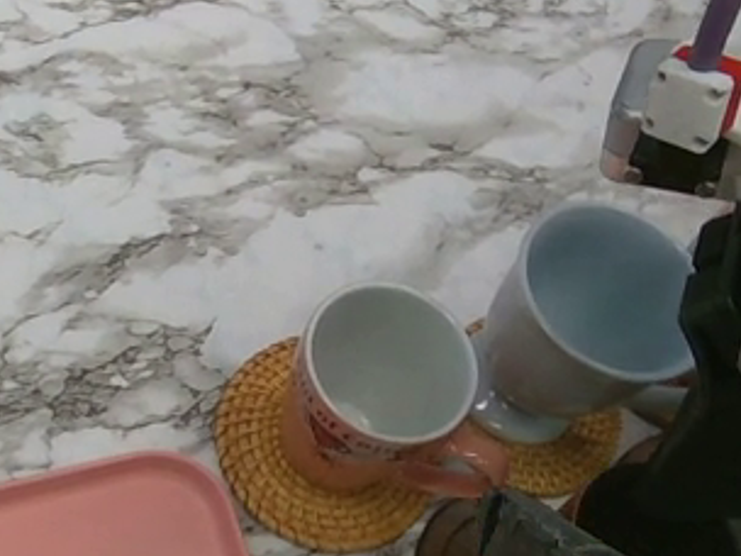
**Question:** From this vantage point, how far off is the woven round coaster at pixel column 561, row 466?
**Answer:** 462 mm

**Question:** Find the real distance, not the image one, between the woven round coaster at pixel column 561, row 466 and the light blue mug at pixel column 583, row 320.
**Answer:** 72 mm

